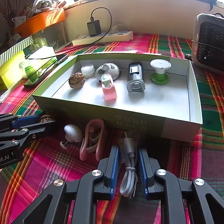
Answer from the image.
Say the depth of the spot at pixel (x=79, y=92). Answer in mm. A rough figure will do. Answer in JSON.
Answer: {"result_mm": 216}
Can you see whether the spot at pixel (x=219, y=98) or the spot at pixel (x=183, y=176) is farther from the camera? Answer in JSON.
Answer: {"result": "spot at pixel (x=219, y=98)"}
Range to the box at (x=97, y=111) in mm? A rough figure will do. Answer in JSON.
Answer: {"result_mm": 138}
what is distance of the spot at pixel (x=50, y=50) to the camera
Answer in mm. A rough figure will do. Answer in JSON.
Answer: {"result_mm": 372}
